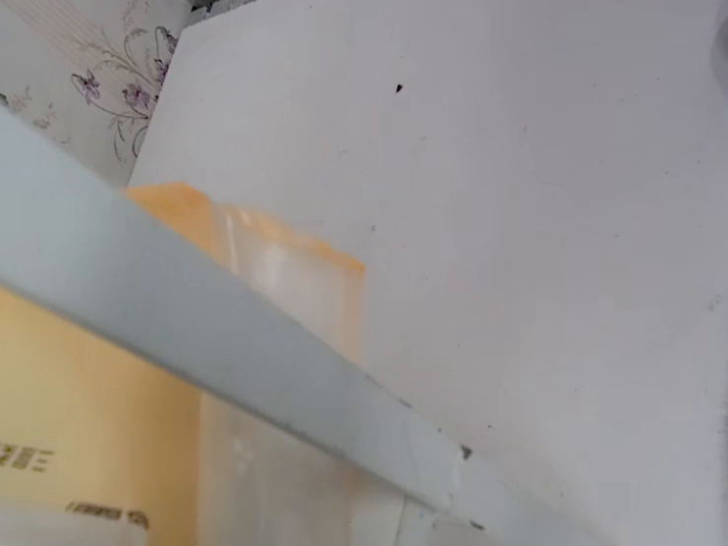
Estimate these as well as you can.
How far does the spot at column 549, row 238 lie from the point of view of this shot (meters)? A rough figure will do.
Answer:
0.30 m from the camera.
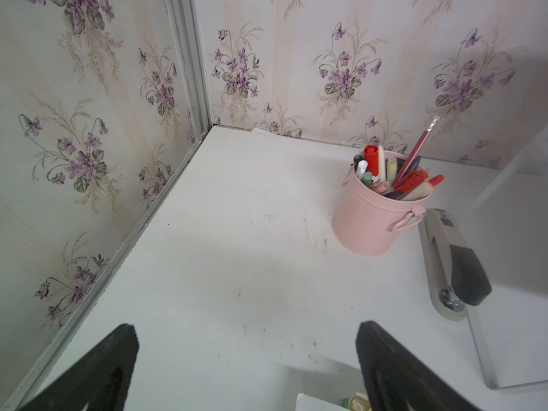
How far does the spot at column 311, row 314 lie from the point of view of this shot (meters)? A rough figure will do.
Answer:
0.31 m from the camera.
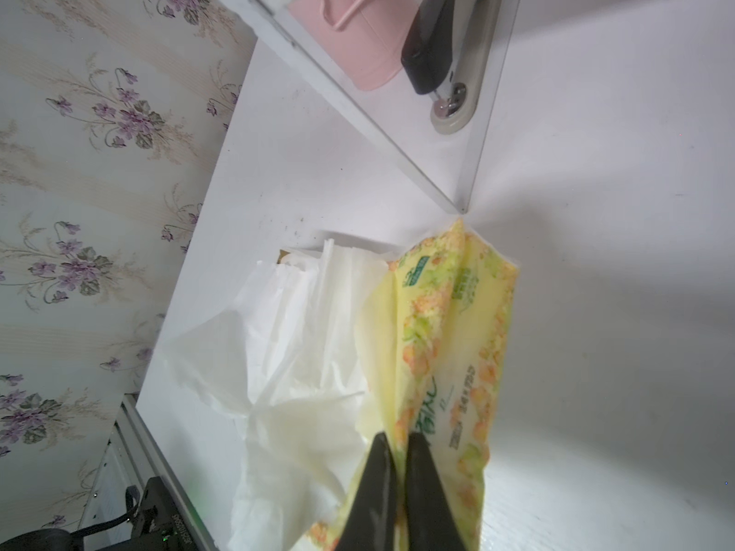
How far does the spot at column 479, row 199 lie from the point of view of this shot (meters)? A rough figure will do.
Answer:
0.21 m from the camera.
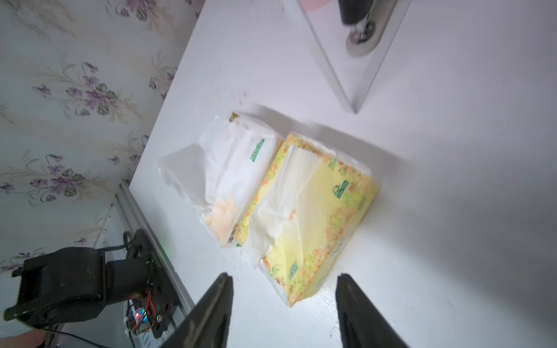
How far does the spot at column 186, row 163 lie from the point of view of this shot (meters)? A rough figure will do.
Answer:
0.26 m from the camera.
